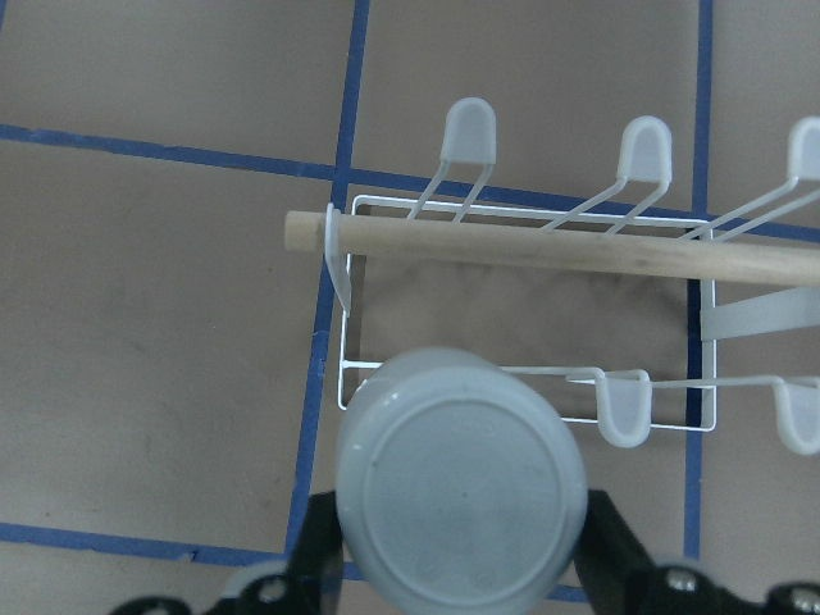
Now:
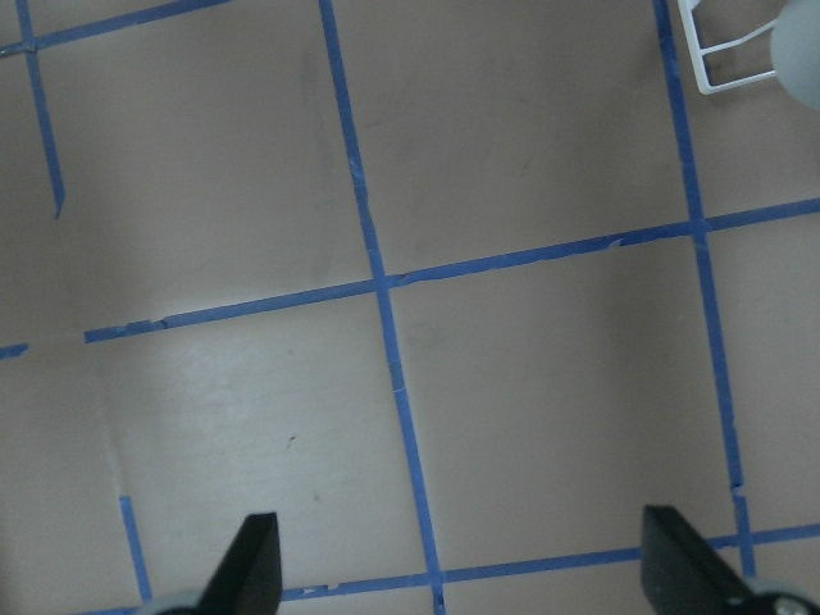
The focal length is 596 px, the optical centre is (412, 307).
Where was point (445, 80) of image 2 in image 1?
[63, 292]
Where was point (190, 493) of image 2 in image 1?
out of view
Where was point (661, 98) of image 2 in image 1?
[295, 397]
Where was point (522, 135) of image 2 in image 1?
[126, 385]
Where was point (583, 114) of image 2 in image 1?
[203, 386]
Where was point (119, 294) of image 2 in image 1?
out of view
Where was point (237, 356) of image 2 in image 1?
out of view
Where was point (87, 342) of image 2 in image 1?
out of view
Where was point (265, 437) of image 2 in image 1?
out of view
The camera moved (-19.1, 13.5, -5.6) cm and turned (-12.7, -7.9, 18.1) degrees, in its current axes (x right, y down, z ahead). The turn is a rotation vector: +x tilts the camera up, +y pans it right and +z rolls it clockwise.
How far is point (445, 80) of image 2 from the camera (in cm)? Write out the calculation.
Match in image 1: (63, 292)
Lens distortion: small
Corrected for the turn = (63, 292) rotated by (12.7, 7.9, -18.1) degrees = (154, 257)
Parallax in x = 154 - 445 = -291 px
Pixels from centre = 154 - 412 = -258 px
Depth = (focal length × move right - pixels from centre × move ahead) / parallax = (596 × (-19.1) - (-258) × (-5.6)) / (-291) = (-11383.6 - 1444.8) / (-291) = -12828.4 / (-291) = 44.1 cm
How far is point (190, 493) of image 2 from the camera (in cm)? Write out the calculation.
Match in image 1: out of view, so can't triangulate
Depth ≈ 49.0 cm
